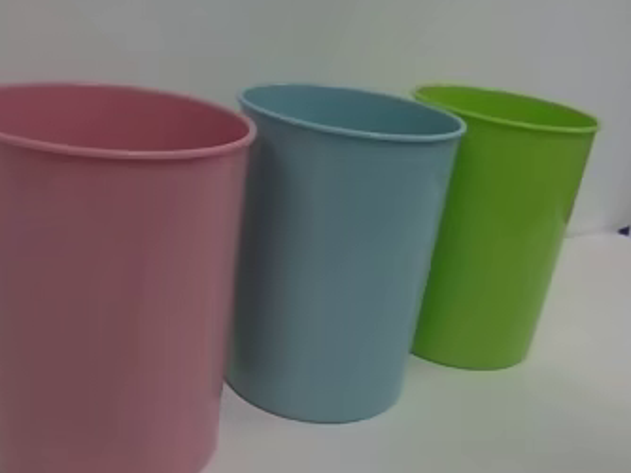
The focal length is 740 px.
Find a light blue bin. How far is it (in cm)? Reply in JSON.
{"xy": [342, 246], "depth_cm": 50.4}
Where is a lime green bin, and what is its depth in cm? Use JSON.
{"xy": [499, 224], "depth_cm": 61.7}
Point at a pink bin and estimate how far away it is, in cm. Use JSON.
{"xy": [97, 282], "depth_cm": 39.0}
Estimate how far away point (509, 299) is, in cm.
65.3
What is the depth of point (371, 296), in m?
0.53
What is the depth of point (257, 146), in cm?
49.6
